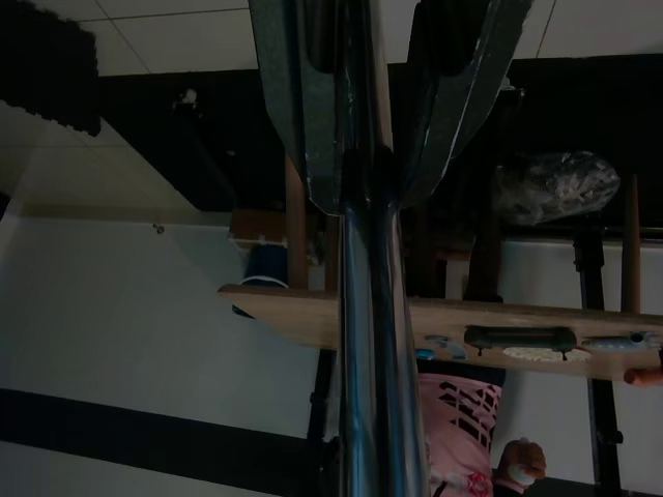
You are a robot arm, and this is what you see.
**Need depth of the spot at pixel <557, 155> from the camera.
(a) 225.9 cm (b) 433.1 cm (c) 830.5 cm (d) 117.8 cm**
d

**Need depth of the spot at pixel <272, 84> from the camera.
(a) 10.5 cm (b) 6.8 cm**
b

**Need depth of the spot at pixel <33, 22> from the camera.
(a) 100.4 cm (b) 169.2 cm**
a

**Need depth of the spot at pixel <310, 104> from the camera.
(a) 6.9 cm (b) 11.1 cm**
a

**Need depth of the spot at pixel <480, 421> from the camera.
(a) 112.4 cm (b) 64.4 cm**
a

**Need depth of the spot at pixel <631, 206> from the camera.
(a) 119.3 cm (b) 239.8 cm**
a

